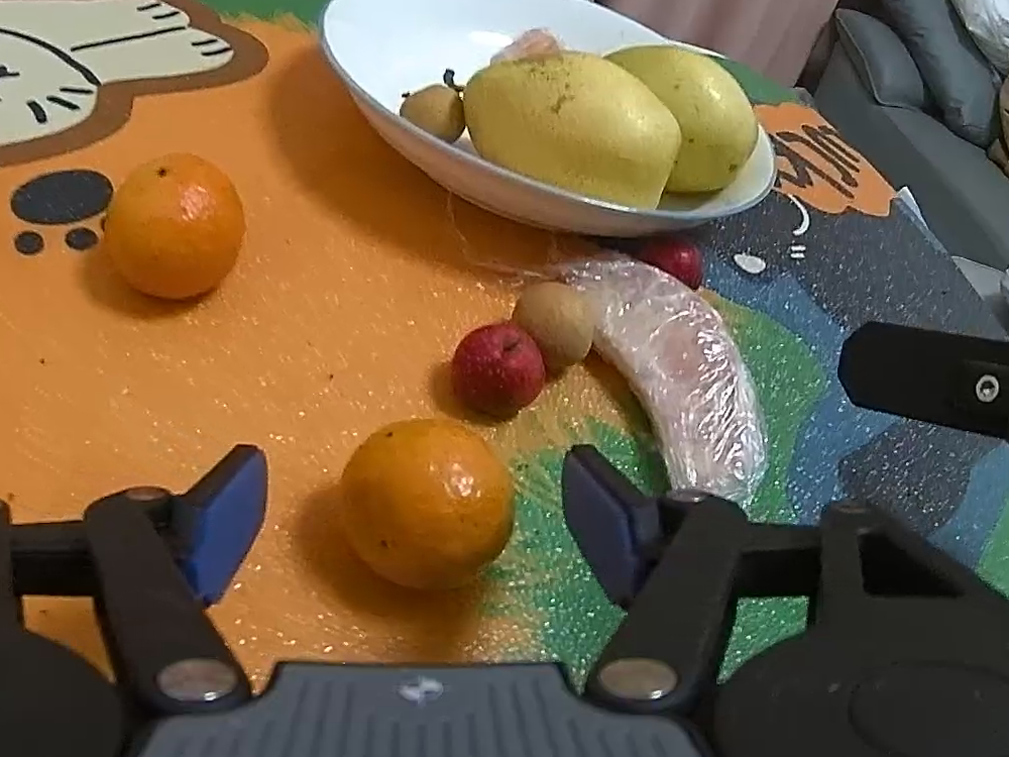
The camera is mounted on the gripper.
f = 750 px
**If pixel size alone were used to judge real size, would that method underestimate or overestimate the orange at pixel (428, 499) relative to the yellow-green fruit at pixel (568, 120)?**
Overestimate.

**Suppose a depth sensor's output is colored so far things are bright and near things are dark. Which of the yellow-green fruit at pixel (568, 120) or the orange at pixel (428, 499) shows up darker?**
The orange.

